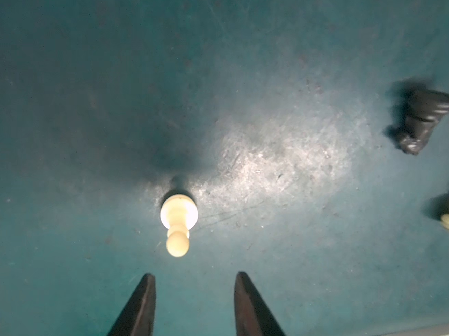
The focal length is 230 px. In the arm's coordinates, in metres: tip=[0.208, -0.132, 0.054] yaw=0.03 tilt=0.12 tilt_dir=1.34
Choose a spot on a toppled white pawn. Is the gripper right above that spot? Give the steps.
Toppled white pawn: at (178, 224)
Spot straight below the gripper: (191, 222)
Offset right in the image: about -0.007 m
Offset up in the image: about 0.010 m
Image right, in the arm's axes = (cos(yaw), sin(yaw)) = (cos(0.03), sin(0.03)) = (1.000, 0.030)
Image up, in the arm's axes = (-sin(yaw), cos(yaw)) = (-0.030, 1.000)
Move = offset right * image right + offset up * image up = -0.007 * (1.000, 0.030) + 0.010 * (-0.030, 1.000) = (-0.007, 0.010) m
Target = tip + move = (0.208, -0.132) + (-0.007, 0.010) = (0.201, -0.122) m
Distance to move = sqrt((-0.007)^2 + 0.010^2) = 0.012 m
Lined up (within 0.02 m)? 0.012 < 0.02, so yes
